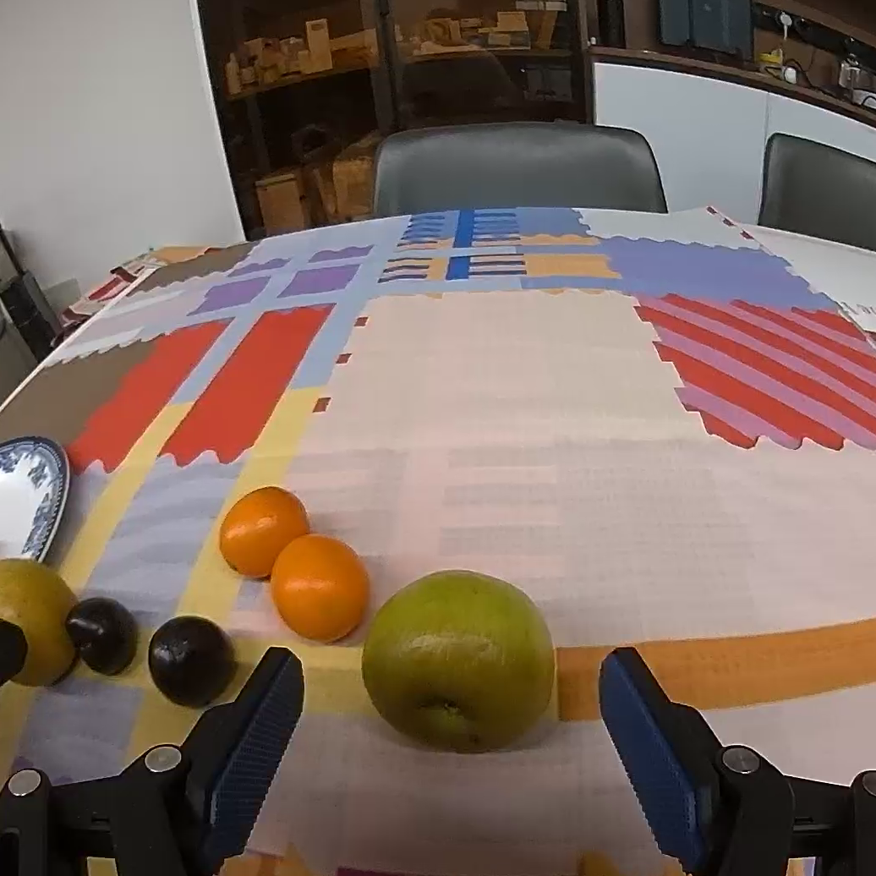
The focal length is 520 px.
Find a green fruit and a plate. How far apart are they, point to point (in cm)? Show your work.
Green fruit: at (459, 661), depth ≈ 11.2 cm
Plate: at (8, 493), depth ≈ 23.7 cm
Offset in the image plane ≈ 28.0 cm
Depth offset = 23.7 − 11.2 = 12.5 cm
Straight-line distance = √(offset in the image plane² + depth offset²) = √(28.0² + 12.5²) = 30.7 cm
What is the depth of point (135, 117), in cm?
102.2
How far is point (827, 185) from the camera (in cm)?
53.8
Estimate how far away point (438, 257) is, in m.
0.414
